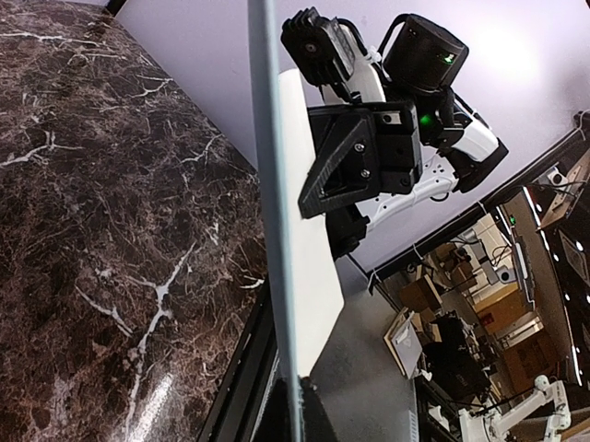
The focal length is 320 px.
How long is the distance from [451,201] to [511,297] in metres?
5.082

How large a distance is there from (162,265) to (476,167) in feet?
1.665

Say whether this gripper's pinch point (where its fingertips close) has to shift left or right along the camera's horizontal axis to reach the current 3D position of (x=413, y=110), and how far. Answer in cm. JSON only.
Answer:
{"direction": "right", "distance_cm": 8.7}

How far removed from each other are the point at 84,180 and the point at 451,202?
73.7cm

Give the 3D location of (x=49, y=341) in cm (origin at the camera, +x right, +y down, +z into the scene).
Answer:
(-19.5, 9.7, 19.6)

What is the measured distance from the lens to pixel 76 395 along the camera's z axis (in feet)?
0.618

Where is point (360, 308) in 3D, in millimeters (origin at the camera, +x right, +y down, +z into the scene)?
(166, 193, 683)

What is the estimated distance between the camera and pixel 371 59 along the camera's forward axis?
0.198m

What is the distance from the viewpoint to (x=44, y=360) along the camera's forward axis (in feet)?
0.601

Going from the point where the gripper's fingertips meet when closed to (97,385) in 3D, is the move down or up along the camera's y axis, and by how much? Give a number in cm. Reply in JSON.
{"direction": "down", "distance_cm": 8.3}

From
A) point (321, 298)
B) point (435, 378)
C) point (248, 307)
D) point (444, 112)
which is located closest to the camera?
point (321, 298)

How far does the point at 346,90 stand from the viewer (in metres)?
0.213

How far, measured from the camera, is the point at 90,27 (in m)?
0.472

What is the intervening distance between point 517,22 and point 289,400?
817 mm

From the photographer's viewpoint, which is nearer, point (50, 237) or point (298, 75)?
point (298, 75)

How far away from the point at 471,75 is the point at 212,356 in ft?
2.356

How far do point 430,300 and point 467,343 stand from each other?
70.3cm

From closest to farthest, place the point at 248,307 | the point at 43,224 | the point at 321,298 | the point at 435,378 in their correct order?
the point at 321,298 < the point at 43,224 < the point at 248,307 < the point at 435,378

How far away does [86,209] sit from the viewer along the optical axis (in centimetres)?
29.7

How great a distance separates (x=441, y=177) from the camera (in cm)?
50.1

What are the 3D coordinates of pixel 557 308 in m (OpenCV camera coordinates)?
(4.973, 1.581, 4.198)

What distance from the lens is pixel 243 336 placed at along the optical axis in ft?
1.245

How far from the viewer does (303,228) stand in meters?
0.192

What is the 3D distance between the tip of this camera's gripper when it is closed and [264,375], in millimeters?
304

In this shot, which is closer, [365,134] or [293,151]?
[293,151]

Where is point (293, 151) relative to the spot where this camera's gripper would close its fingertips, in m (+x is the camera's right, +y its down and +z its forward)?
(0.001, -0.094, 0.083)

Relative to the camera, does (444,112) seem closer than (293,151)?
No
